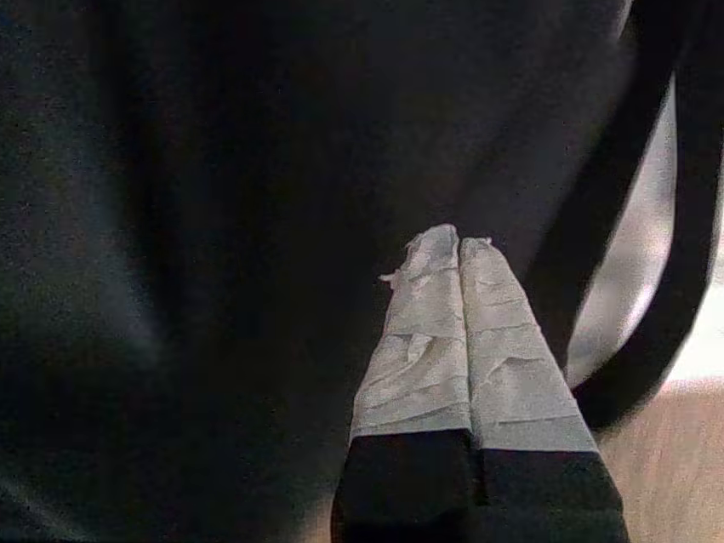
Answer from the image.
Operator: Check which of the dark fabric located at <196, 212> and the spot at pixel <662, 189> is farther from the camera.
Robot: the spot at pixel <662, 189>
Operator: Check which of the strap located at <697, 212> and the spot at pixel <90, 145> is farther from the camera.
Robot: the strap located at <697, 212>
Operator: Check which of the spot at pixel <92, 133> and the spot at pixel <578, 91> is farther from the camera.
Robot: the spot at pixel <578, 91>
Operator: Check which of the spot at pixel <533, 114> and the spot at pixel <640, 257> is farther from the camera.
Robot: the spot at pixel <640, 257>
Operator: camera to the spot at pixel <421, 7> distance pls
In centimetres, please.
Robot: 23.7 cm
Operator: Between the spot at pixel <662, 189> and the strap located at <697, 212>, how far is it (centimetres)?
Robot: 2.5 cm
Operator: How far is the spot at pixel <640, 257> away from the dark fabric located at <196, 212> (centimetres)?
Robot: 24.5 cm
